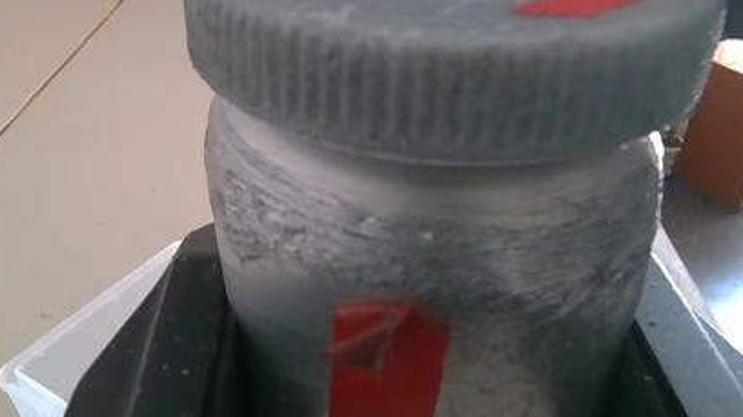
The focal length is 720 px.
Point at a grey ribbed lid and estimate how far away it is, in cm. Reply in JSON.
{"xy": [396, 79], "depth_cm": 5.1}
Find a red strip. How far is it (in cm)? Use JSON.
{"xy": [388, 346], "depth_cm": 5.9}
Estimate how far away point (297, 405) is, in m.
0.068
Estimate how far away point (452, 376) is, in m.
0.061
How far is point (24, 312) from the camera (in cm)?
30.6
